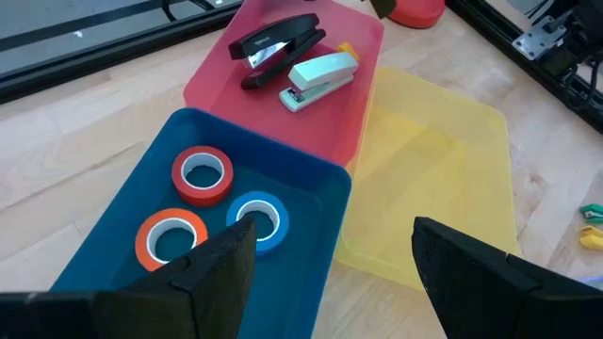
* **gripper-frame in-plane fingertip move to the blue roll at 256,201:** left 0.059 m / down 0.078 m
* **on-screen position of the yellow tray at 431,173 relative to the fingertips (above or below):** above
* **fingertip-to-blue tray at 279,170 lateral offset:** left 0.038 m
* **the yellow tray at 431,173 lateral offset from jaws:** right 0.164 m
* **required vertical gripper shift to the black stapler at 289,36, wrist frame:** up 0.087 m
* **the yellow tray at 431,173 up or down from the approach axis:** down
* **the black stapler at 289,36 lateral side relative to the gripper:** left
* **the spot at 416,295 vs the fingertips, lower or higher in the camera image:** lower
